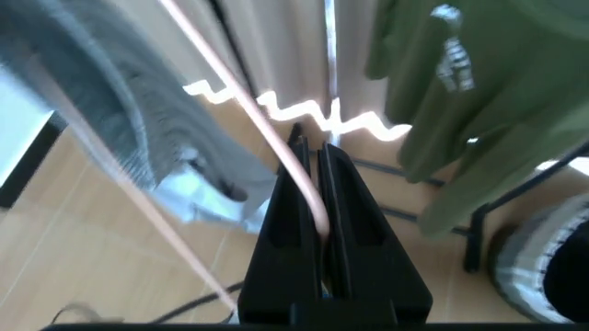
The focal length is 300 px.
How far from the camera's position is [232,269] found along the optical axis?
109.7 centimetres

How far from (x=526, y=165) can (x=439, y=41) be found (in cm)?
21.9

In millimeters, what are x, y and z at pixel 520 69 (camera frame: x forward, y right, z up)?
(317, 247, 102)

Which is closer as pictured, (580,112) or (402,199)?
(580,112)

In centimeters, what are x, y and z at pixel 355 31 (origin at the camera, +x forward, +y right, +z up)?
(79.1, 17.3, 35.3)

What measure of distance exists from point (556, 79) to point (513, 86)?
0.05 m

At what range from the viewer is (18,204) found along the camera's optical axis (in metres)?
1.39

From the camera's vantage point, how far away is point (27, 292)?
1.23m

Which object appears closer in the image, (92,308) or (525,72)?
(525,72)

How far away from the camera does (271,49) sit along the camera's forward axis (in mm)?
996

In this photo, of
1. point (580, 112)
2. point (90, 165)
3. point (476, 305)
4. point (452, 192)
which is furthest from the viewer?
point (90, 165)

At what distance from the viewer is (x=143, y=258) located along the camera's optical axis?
1.19 meters

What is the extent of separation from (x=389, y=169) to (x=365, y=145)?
12.9 centimetres

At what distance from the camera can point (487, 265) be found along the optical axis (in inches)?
36.96

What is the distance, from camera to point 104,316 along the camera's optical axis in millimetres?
1149

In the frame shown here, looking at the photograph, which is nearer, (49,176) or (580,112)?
(580,112)

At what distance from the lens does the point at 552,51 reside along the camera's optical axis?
0.902 ft

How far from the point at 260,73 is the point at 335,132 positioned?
375 millimetres

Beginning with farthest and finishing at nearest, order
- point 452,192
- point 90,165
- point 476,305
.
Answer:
1. point 90,165
2. point 476,305
3. point 452,192

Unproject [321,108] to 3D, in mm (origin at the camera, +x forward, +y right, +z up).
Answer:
(1262, 131, 235)

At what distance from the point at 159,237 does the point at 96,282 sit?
30.7cm

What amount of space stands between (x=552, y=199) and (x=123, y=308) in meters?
1.56

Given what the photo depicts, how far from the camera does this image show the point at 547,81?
11.38 inches
